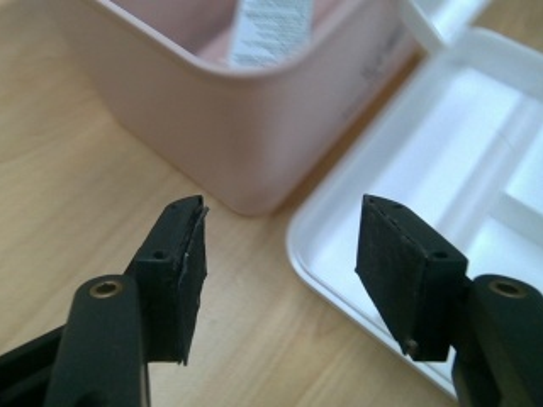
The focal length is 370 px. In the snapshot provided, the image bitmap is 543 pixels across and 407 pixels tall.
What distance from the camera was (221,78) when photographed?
4.73 inches

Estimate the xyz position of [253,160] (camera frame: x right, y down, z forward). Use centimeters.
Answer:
(-0.9, -2.0, 16.9)

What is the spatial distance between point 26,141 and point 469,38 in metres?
0.318

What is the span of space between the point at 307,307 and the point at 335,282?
0.021 meters

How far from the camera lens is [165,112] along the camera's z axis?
0.174 m

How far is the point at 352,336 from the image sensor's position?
199 mm

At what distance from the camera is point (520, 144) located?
254 mm

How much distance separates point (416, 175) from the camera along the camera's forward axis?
24.2 cm

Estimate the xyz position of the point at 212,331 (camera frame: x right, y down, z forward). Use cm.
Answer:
(-3.2, 7.0, 19.8)

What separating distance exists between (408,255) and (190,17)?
0.262 m

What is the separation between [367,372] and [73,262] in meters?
0.176

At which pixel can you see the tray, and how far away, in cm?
[477,128], 25.9 cm

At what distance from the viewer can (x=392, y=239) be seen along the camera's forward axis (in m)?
0.086

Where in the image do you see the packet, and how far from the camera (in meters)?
(270, 29), 0.170 meters

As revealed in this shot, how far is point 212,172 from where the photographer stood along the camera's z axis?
19.8 cm

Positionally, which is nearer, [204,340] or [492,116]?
[204,340]

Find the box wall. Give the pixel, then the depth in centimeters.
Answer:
[224, 119], 14.3 centimeters

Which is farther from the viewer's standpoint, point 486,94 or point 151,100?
point 486,94

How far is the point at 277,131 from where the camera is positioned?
157 millimetres

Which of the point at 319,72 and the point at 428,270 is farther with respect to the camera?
the point at 319,72
